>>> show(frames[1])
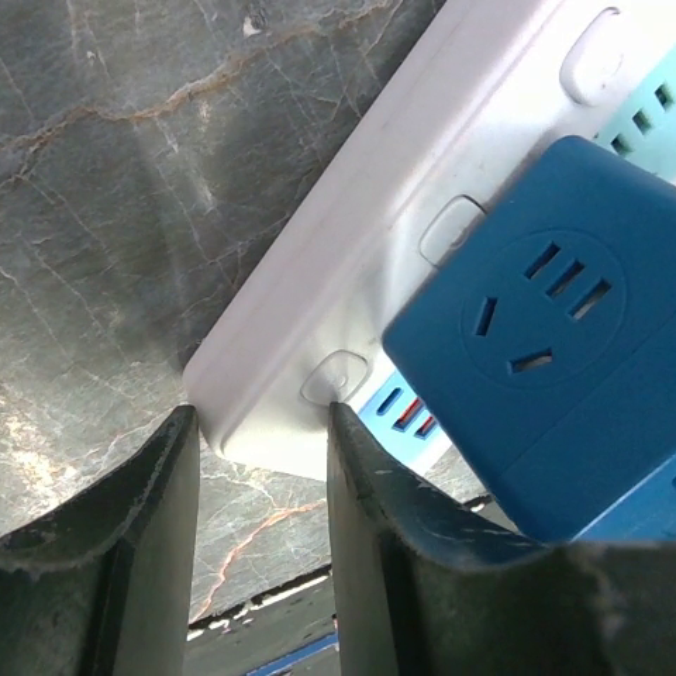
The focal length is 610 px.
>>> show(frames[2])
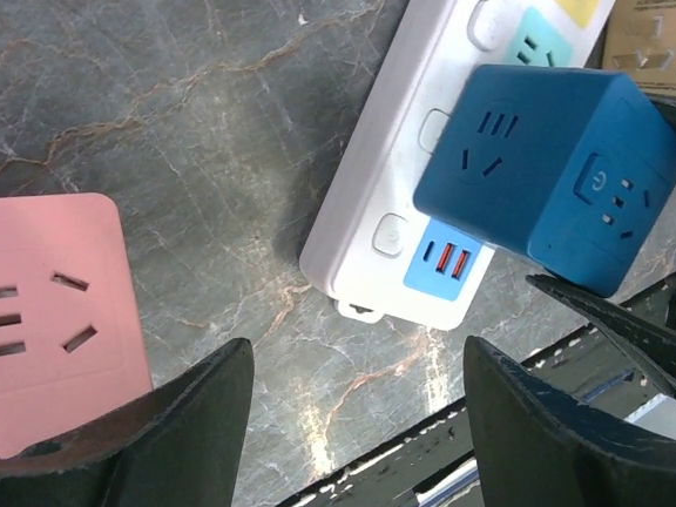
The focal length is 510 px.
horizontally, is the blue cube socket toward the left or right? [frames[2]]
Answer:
right
